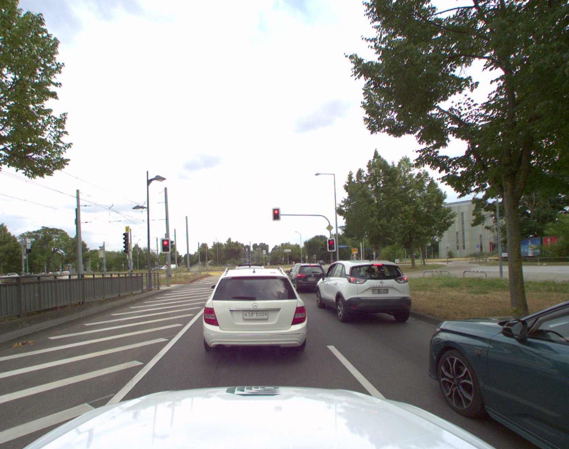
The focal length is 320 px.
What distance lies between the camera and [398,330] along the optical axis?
7.39 metres

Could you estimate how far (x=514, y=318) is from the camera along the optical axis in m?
2.85

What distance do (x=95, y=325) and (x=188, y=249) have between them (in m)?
43.3

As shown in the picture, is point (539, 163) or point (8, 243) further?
point (8, 243)

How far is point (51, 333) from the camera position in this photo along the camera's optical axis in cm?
662

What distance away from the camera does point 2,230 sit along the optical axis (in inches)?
2534

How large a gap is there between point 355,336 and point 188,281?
18958mm

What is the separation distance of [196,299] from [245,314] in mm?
9308

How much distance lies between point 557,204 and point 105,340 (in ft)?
208

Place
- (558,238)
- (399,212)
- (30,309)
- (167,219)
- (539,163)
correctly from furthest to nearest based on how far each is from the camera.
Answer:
(558,238) > (399,212) > (167,219) > (539,163) > (30,309)

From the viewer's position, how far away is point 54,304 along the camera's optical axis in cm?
791

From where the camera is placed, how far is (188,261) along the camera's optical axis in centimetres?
4925

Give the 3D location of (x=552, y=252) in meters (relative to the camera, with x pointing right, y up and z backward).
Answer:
(31.77, -3.60, -42.86)

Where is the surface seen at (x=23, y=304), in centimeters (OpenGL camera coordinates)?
(-613, -183, -680)

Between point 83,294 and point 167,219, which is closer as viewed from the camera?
point 83,294

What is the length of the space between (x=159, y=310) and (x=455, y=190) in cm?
952

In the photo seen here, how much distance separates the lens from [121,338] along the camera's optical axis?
621 cm

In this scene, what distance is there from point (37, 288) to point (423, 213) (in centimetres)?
3739

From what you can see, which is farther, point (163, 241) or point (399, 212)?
point (399, 212)

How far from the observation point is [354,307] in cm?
790

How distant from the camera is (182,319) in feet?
27.5

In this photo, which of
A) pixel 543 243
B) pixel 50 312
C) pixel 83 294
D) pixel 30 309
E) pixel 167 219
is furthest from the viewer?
pixel 543 243

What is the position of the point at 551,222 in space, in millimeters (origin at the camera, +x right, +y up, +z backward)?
(33548, -208, -45928)
